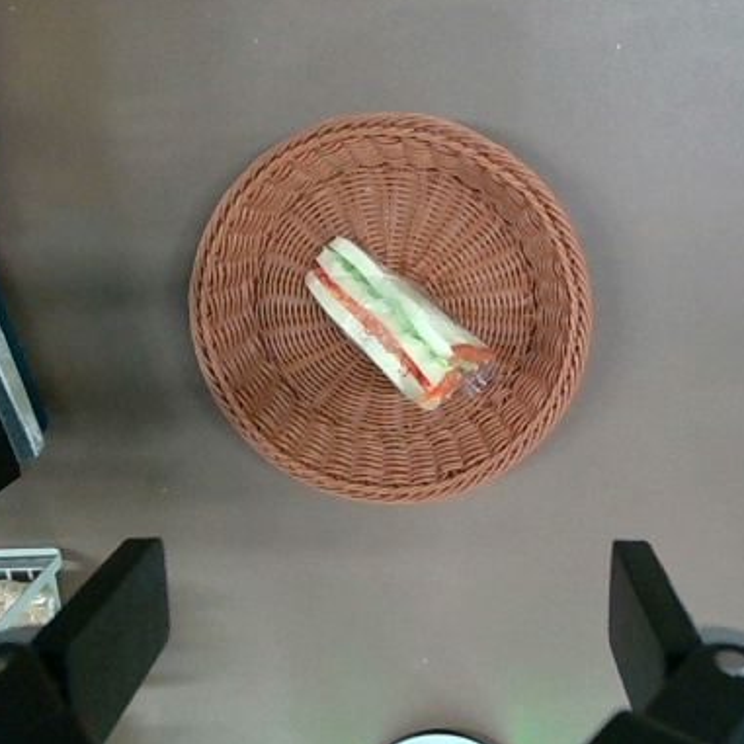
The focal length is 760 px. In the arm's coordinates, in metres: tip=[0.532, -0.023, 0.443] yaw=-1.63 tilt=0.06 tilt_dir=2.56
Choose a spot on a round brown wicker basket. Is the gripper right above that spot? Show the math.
Round brown wicker basket: pixel (430, 196)
Going straight down, the gripper lands at: (446, 258)
Gap right in the picture ~ -0.012 m
Gap up in the picture ~ 0.047 m
Picture right, in the arm's axes = (cos(yaw), sin(yaw)) = (cos(-1.63), sin(-1.63)) = (-0.059, -0.998)
Picture up, in the arm's axes = (-sin(yaw), cos(yaw)) = (0.998, -0.059)
Move = gap right * picture right + gap up * picture up = -0.012 * (-0.059, -0.998) + 0.047 * (0.998, -0.059) = (0.048, 0.009) m
Goal = tip + move = (0.532, -0.023) + (0.048, 0.009) = (0.580, -0.014) m
Length of the move = sqrt(0.048**2 + 0.009**2) = 0.049 m
Lined up (within 0.02 m)? 0.049 >= 0.02, so no
